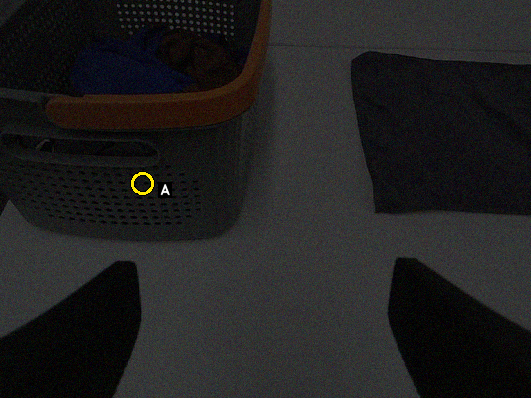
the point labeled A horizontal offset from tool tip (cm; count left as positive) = 10.1
